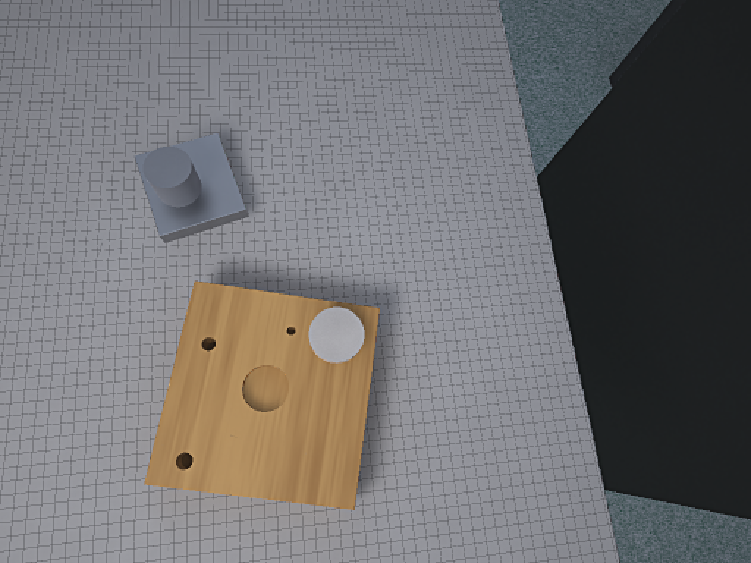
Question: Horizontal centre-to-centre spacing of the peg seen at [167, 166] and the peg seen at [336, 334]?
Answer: 16 centimeters.

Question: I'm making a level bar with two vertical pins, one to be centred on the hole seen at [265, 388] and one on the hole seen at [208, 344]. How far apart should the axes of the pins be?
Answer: 5 centimeters.

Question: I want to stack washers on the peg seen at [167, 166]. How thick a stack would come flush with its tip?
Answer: 3 centimeters.

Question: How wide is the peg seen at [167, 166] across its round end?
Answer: 3 centimeters.

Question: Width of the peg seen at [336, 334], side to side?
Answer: 4 centimeters.

